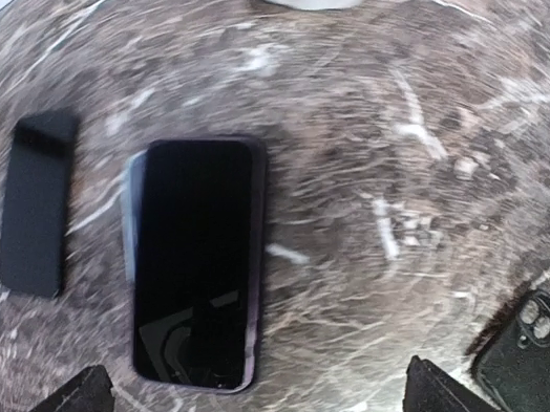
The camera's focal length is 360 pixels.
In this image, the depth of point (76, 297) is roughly 22.6cm.
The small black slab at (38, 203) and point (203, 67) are 16.3cm apart.
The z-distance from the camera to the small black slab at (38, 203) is 23.3cm.
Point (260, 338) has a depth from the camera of 21.1cm.
